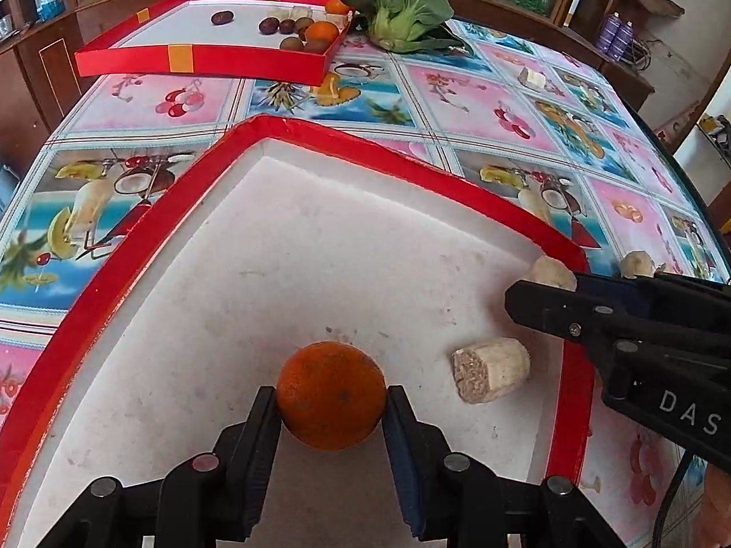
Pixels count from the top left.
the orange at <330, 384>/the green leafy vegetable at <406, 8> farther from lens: The green leafy vegetable
